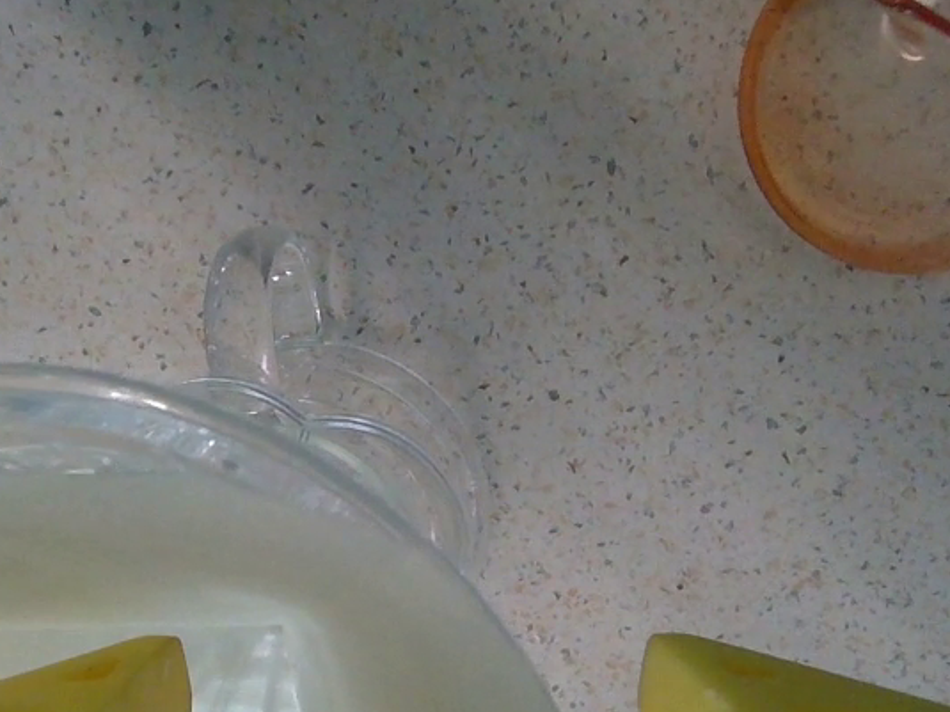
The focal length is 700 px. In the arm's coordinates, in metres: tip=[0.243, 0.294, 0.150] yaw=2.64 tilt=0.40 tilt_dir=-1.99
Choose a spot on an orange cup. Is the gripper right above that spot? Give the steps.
Orange cup: at (860, 139)
Going straight down, the gripper lands at: (425, 492)
Gap right in the image ~ 0.138 m
Gap up in the image ~ 0.111 m
Image right, in the arm's axes = (cos(yaw), sin(yaw)) = (cos(2.64), sin(2.64)) = (-0.877, 0.481)
Image up, in the arm's axes = (-sin(yaw), cos(yaw)) = (-0.481, -0.877)
Move = gap right * image right + gap up * image up = 0.138 * (-0.877, 0.481) + 0.111 * (-0.481, -0.877) = (-0.174, -0.031) m
Goal = tip + move = (0.243, 0.294) + (-0.174, -0.031) = (0.069, 0.263) m
Length of the move = sqrt((-0.174)**2 + (-0.031)**2) = 0.177 m
Lined up (within 0.02 m)? 0.177 >= 0.02, so no
